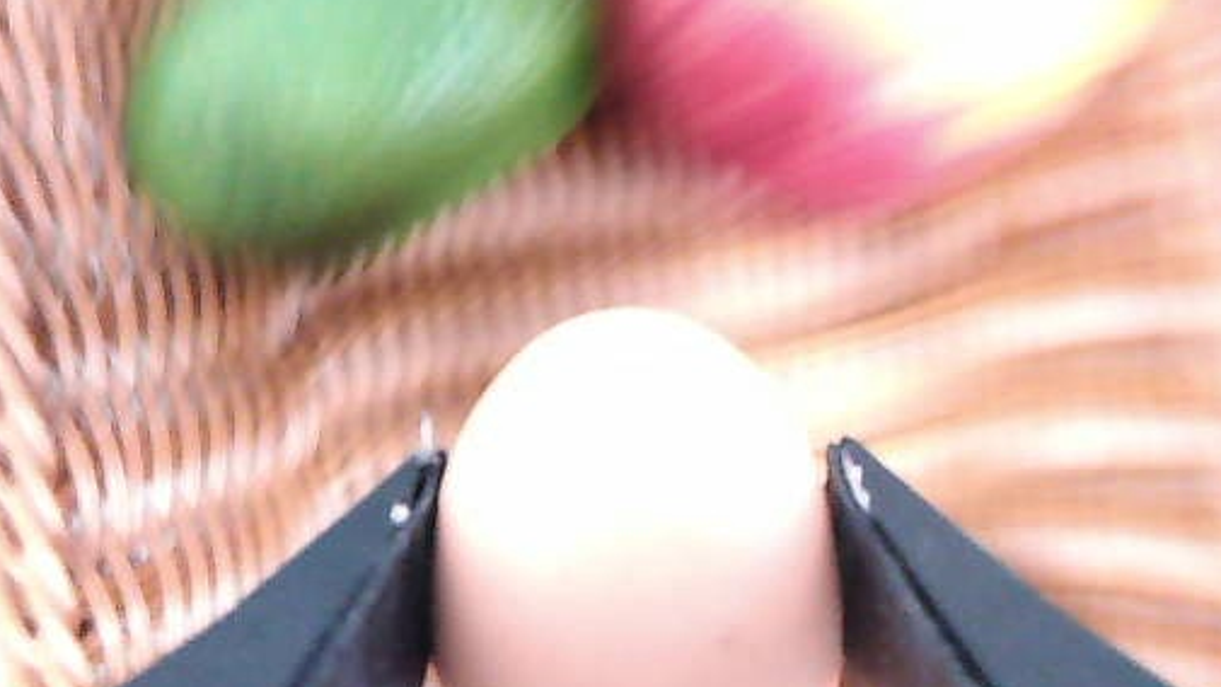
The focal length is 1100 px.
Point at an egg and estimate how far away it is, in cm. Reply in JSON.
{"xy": [639, 581], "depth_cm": 9.4}
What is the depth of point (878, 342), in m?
0.215
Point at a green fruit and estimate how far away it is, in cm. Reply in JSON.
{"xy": [385, 49], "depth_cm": 15.9}
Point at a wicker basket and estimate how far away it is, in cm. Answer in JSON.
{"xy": [1110, 349], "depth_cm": 18.2}
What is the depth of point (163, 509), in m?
0.179
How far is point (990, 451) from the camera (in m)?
0.210
